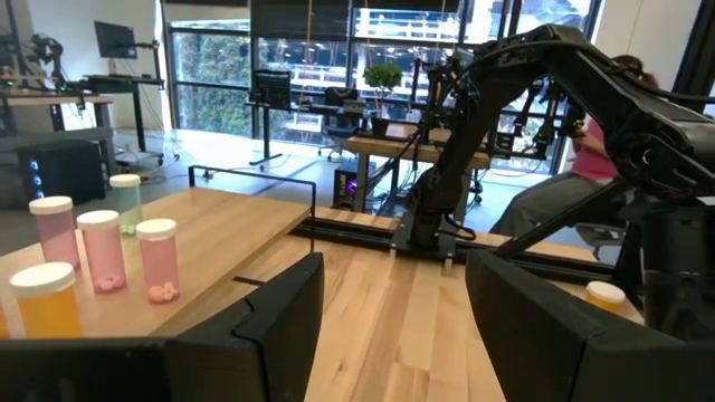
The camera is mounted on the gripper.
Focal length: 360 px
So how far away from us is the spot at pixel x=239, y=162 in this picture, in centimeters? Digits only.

403.4

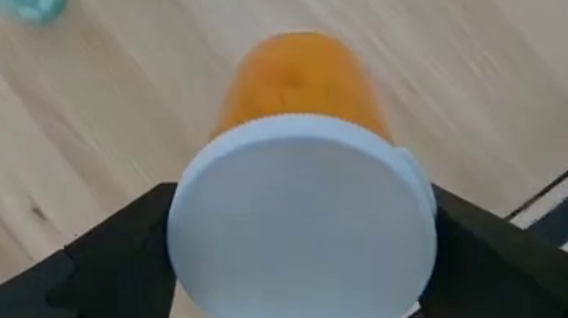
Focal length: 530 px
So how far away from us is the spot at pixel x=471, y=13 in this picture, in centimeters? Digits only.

20.4

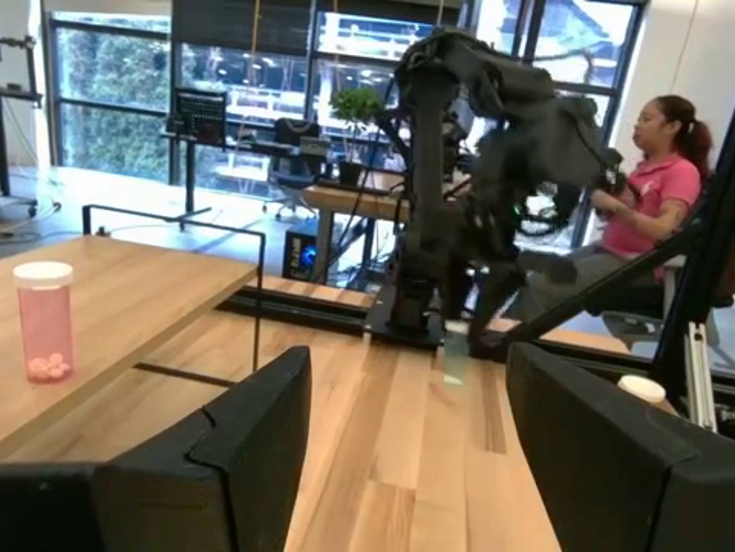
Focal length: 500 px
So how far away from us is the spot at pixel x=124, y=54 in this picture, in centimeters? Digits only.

441.0

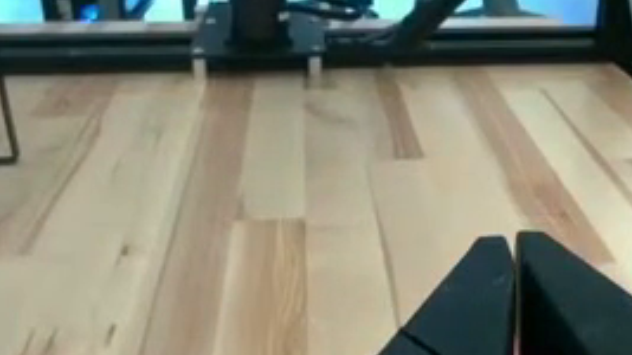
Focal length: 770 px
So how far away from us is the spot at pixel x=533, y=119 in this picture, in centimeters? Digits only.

62.6

